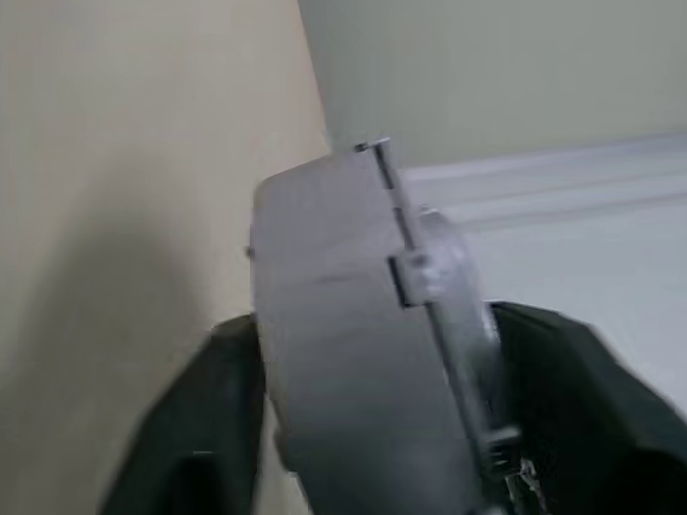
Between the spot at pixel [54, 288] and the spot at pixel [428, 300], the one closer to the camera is the spot at pixel [428, 300].
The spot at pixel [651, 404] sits 67 millimetres from the camera.
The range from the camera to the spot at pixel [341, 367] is 76 millimetres.
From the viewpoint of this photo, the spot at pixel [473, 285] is 84 millimetres away.
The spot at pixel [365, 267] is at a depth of 77 millimetres.
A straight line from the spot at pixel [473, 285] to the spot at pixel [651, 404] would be 31 millimetres long.
